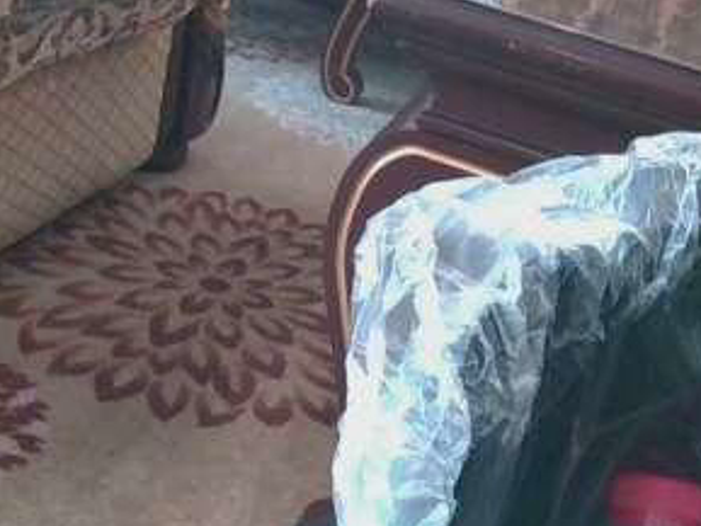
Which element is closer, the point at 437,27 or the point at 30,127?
the point at 437,27

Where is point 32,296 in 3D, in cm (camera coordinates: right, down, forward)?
(-37.2, 4.0, 110.5)

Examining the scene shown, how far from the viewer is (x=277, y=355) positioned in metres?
1.123

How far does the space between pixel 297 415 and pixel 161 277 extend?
0.300m

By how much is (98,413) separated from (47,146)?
332 millimetres

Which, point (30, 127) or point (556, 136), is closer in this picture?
point (556, 136)

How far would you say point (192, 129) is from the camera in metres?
1.481

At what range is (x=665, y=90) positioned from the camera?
0.536 metres

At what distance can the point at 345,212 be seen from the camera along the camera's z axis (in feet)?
2.183

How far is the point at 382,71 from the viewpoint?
223.1cm

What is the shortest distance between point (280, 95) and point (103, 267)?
84.9 cm

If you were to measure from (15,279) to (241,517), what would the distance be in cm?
45.1

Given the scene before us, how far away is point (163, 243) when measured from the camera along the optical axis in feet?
4.237

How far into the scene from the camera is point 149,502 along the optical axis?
85.2 cm

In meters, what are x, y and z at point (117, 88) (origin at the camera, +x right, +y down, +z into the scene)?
(-0.296, -0.220, 1.215)

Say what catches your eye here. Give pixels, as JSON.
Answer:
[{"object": "red cap", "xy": [653, 510]}]

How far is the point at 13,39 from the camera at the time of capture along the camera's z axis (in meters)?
0.847
